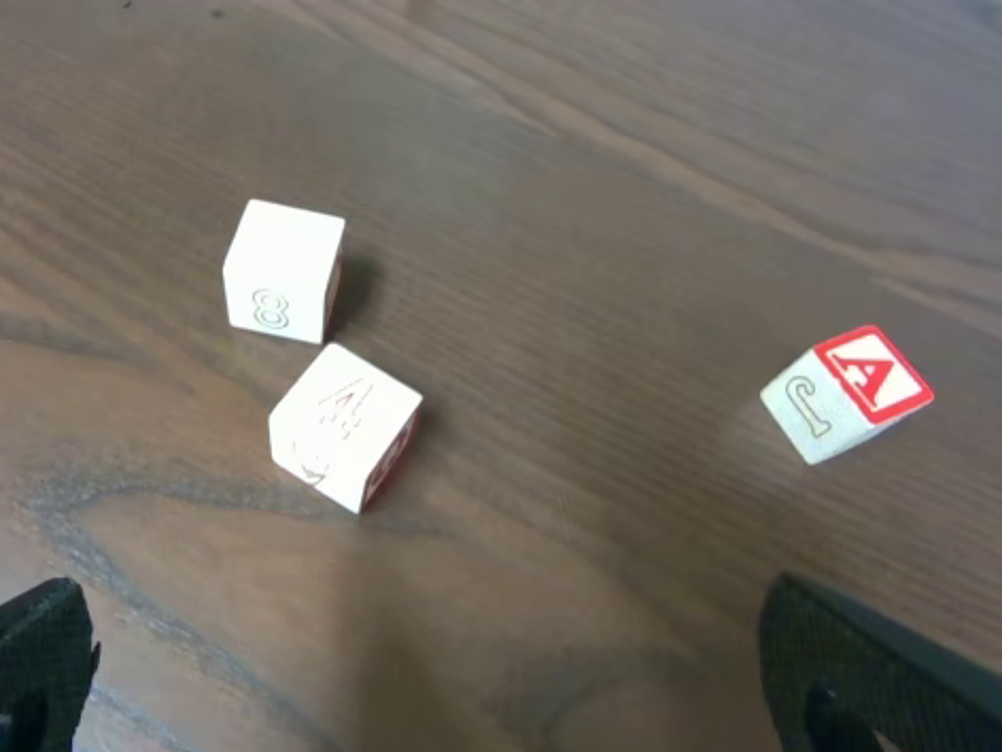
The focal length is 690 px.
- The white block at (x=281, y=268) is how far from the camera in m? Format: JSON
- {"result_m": 0.196}
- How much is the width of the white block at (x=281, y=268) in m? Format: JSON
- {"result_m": 0.031}
